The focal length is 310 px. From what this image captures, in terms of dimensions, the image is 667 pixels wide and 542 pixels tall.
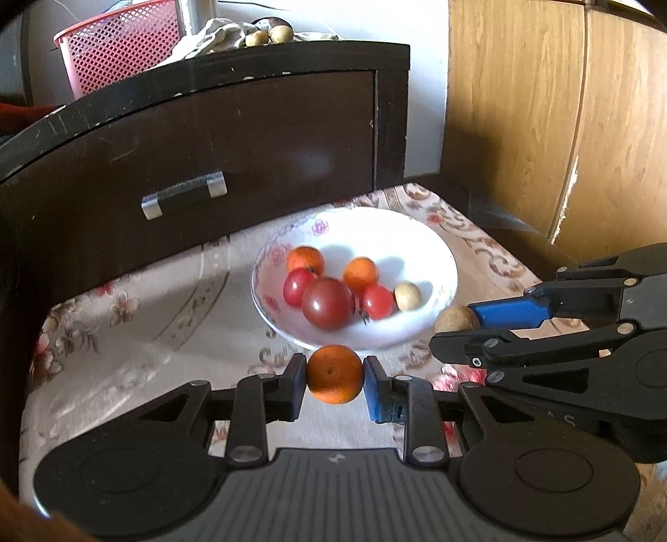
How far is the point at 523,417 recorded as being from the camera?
72 mm

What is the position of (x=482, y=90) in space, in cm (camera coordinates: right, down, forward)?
(38.7, -52.1, 62.4)

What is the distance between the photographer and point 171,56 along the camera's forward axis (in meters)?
0.269

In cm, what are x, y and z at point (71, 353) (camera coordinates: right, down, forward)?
(-28.6, 7.0, 24.1)

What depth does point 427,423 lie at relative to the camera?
73 millimetres

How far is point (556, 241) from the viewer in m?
0.599

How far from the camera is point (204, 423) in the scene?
7.9cm

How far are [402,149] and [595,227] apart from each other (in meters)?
0.494

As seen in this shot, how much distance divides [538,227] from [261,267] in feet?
2.264

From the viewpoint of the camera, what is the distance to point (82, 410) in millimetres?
198

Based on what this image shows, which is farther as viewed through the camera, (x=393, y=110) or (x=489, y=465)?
(x=393, y=110)

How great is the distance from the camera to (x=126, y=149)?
22.9 cm

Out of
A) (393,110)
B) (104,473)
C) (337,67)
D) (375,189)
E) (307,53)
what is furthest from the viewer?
(375,189)

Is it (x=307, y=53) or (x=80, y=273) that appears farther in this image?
(x=80, y=273)

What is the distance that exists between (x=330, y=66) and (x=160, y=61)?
29.8cm

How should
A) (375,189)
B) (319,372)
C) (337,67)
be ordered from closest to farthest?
(319,372)
(337,67)
(375,189)

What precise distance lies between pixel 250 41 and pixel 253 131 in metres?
0.115

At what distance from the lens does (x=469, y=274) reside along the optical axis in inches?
11.85

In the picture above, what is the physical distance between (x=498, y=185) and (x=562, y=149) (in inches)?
9.25

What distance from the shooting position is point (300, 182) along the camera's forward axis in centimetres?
34.1

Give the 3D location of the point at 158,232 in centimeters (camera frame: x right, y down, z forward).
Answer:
(-19.4, -6.3, 29.7)

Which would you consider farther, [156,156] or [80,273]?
[80,273]

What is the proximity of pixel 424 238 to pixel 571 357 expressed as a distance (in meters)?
0.224
